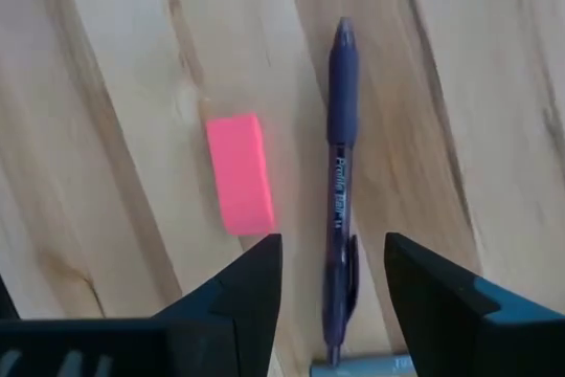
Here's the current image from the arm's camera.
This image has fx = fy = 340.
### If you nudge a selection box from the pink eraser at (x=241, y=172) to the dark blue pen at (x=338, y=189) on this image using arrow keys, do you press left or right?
right

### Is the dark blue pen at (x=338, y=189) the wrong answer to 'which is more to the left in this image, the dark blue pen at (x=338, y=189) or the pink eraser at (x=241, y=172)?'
yes

